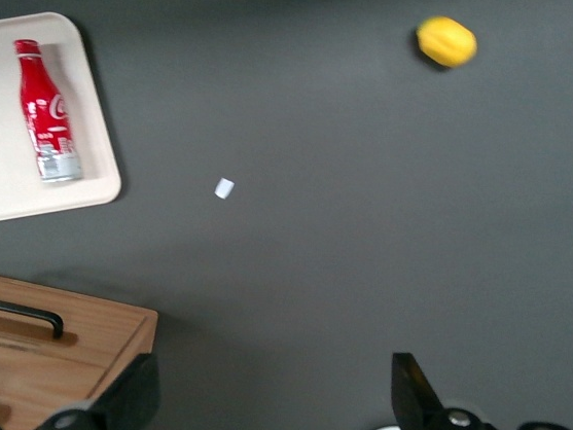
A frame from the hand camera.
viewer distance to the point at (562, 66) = 59.7 cm
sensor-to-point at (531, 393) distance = 72.2 cm
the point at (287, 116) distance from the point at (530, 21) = 38.8 cm
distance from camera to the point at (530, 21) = 58.3 cm
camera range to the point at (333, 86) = 59.6 cm
